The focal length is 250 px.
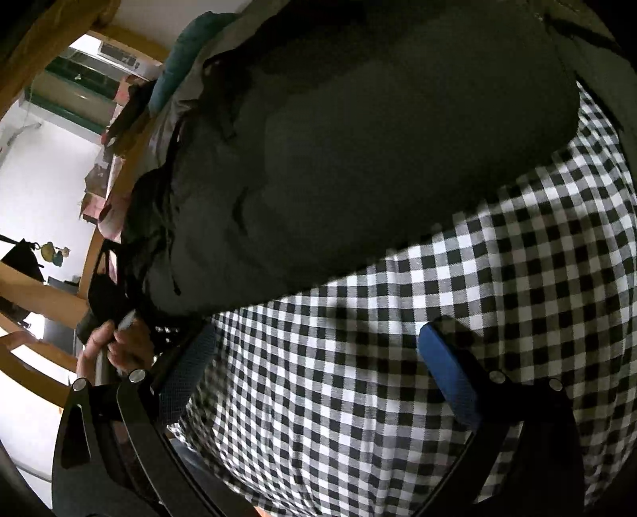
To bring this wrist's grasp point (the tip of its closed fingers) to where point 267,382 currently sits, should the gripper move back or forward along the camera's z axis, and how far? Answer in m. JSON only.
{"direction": "forward", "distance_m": 0.060}

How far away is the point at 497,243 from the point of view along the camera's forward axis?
0.113 meters

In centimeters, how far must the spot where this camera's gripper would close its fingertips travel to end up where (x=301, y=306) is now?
6.7

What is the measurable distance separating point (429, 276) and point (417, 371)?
5.6 cm

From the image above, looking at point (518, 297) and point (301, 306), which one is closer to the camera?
point (518, 297)

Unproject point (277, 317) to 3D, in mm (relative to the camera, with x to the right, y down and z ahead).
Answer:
(-36, 52, 207)

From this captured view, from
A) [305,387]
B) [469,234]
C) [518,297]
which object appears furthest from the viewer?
[305,387]

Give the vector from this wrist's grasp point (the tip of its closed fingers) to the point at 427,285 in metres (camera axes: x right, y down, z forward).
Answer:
(0.063, -0.020, 0.006)

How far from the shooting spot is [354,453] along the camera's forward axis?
0.395 ft

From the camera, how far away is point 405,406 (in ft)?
0.382

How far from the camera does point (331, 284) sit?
7.19 inches

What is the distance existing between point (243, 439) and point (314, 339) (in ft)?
0.450

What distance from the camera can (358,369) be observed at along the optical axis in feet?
0.473

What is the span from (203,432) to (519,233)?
14.40 inches

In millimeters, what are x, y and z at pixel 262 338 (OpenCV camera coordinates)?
(-52, 74, 212)

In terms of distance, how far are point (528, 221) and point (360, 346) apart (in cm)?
13.2

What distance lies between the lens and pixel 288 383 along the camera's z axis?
175 millimetres

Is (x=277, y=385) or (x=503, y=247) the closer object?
(x=503, y=247)

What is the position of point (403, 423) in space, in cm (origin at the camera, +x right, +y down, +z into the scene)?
(4.9, 9.6, 11.3)

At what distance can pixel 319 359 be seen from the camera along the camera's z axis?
165mm

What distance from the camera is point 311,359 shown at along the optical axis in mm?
169

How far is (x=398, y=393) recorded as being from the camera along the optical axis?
123 mm

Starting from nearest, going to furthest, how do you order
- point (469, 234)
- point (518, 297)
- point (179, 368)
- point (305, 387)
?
point (179, 368), point (518, 297), point (469, 234), point (305, 387)

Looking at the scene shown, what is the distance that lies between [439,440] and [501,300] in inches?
3.35

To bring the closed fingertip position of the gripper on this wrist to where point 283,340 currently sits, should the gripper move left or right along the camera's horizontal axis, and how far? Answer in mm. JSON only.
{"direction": "left", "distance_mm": 31}

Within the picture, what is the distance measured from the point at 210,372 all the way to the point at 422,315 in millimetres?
248
